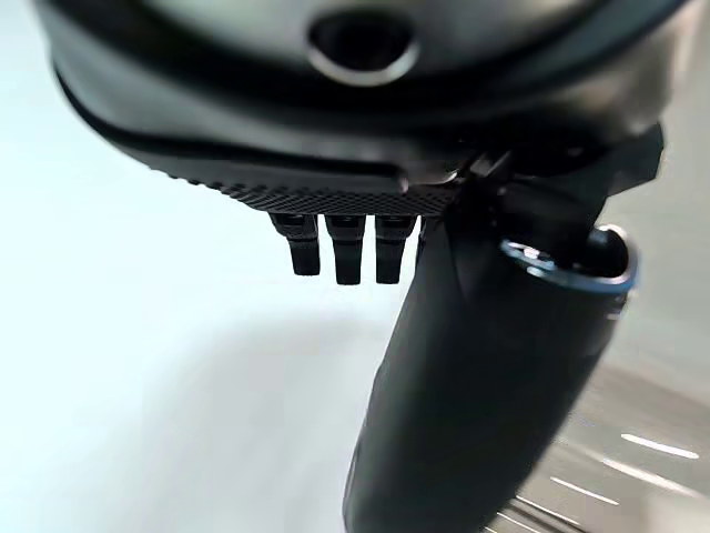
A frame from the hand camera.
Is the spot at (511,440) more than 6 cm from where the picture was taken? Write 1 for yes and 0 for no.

1

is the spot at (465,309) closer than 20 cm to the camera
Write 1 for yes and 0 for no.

1

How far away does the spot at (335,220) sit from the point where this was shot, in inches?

4.6 in

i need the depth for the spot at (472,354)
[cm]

6.9 cm

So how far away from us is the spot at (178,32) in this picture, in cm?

4.1 cm

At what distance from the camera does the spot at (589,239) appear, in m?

0.063 m

